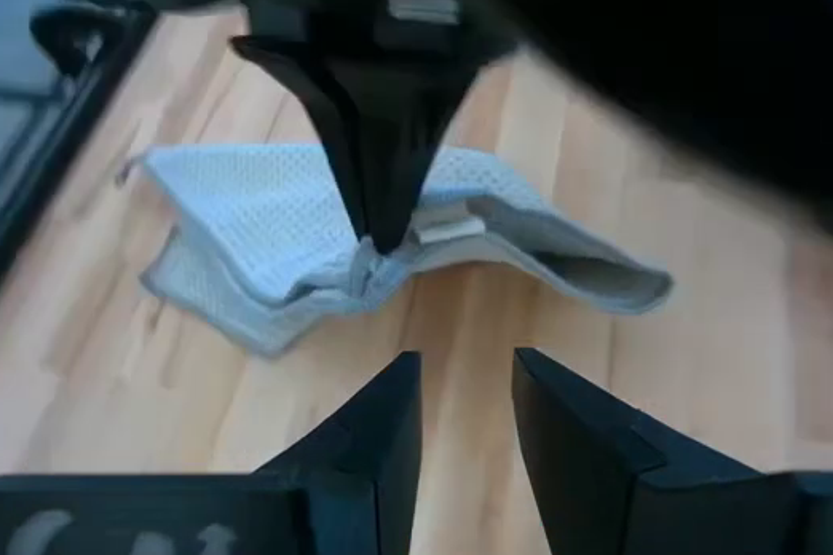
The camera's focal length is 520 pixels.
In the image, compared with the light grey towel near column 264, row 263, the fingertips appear lower.
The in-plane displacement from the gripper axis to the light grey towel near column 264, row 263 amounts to 5 inches left and 2 inches down.
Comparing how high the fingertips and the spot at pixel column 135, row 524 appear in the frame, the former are higher.
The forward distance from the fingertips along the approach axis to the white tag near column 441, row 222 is 4 inches.
